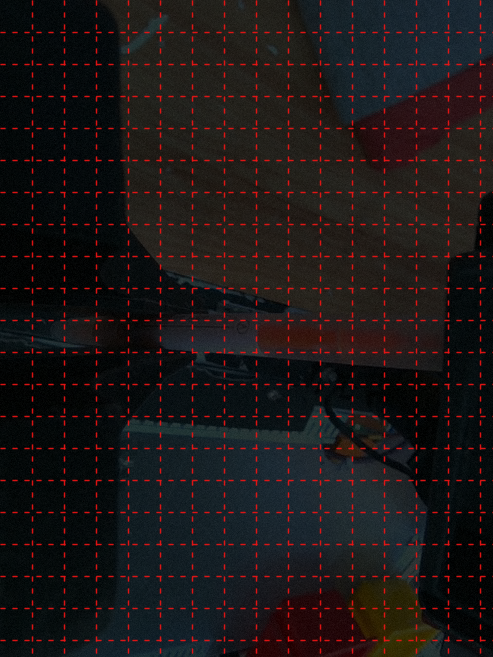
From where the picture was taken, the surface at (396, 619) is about 57.4 centimeters away.
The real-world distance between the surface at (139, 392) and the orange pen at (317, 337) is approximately 4.2 centimeters.
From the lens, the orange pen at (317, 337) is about 9.3 centimeters away.
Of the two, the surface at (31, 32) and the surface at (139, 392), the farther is the surface at (139, 392).
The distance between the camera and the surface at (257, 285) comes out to 28.6 centimeters.
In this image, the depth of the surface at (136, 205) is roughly 23.0 centimeters.
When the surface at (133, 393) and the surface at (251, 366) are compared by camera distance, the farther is the surface at (251, 366).
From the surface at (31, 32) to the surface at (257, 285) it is 25.7 centimeters.
